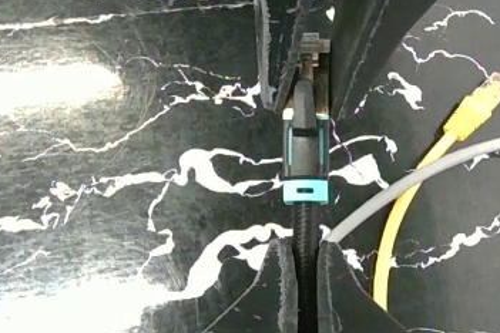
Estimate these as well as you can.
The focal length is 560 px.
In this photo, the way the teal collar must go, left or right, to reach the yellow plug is right.
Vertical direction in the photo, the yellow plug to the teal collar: down.
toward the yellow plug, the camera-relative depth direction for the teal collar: farther
